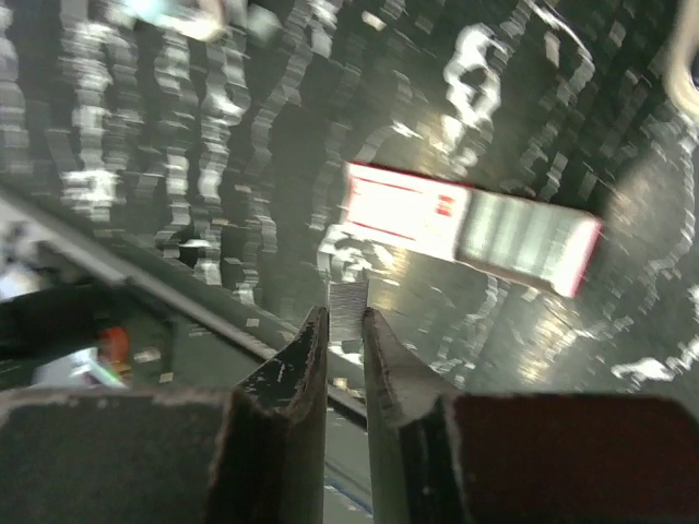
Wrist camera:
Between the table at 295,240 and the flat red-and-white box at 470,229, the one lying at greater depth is the table.
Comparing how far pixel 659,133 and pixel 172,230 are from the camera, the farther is pixel 172,230.
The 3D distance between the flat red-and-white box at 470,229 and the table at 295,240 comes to 12cm.
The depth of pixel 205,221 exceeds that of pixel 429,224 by 10cm.
